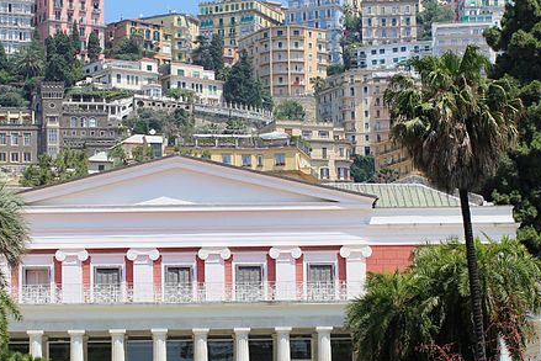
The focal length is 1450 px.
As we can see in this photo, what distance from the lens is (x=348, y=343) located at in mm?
55913

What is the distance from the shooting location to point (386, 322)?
44723 millimetres

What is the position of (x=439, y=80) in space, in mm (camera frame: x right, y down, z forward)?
(4545, -2684, 39318)

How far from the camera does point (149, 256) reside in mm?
54984

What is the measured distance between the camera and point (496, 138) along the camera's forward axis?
3889 centimetres

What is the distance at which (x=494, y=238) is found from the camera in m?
56.0

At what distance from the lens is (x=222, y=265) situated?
5512cm

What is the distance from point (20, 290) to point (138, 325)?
4.63 m

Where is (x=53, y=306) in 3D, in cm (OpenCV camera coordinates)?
(-792, 459, 5280)

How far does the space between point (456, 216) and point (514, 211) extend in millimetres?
8097

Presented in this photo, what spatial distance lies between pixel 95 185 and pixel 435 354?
57.1 ft

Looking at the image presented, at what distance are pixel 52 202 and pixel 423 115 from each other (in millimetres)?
20587

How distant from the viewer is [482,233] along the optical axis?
5329 centimetres

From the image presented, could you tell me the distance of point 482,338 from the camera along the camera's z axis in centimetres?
3942

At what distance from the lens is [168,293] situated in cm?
5455

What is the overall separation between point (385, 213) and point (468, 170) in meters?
17.4

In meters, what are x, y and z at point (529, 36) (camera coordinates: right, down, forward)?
(11.53, -6.42, 65.21)

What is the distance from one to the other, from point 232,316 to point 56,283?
688 cm
